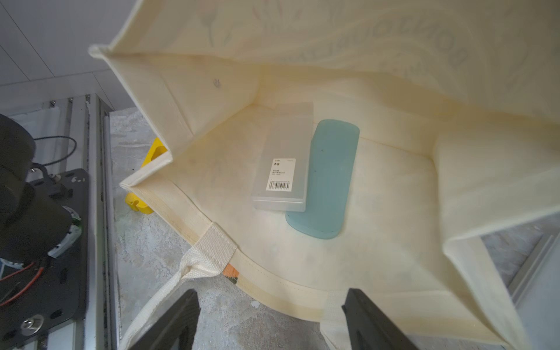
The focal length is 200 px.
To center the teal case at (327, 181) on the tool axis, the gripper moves 7.5 cm right and 3.3 cm down.
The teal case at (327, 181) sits 20.1 cm from the gripper's fingertips.
